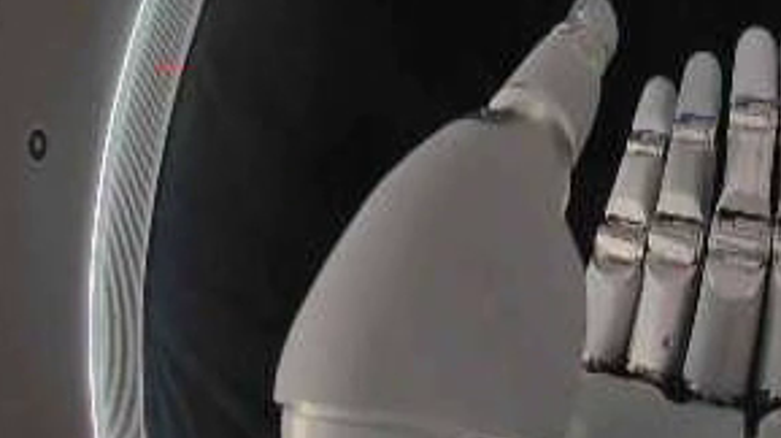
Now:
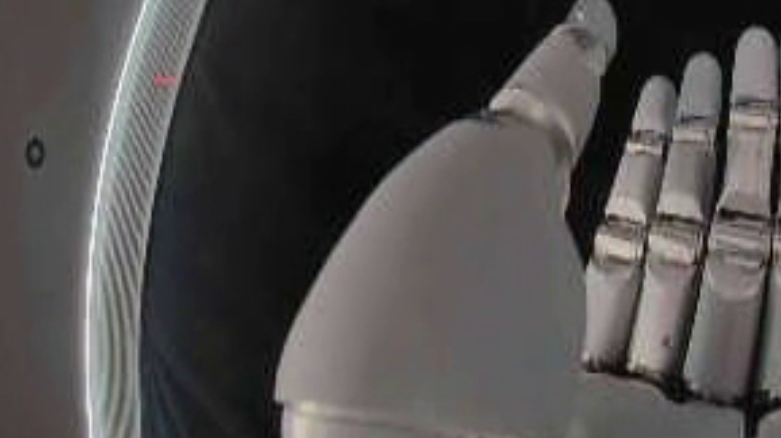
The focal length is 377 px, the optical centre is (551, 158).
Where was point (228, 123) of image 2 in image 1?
[229, 113]
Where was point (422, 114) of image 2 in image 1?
[421, 103]
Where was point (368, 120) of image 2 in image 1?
[368, 109]
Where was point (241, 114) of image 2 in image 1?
[242, 105]
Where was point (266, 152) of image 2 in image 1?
[267, 142]
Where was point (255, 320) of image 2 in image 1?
[257, 308]
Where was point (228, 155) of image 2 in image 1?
[229, 145]
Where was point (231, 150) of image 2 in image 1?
[232, 140]
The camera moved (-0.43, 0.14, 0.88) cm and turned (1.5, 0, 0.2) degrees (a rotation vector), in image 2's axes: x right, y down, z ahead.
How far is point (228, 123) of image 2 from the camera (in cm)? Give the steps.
Same point in image 1: (229, 113)
Lens distortion: too large to triangulate
Depth ≈ 67.6 cm
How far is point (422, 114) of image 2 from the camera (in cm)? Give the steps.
Same point in image 1: (421, 103)
Lens distortion: too large to triangulate
Depth ≈ 65.1 cm
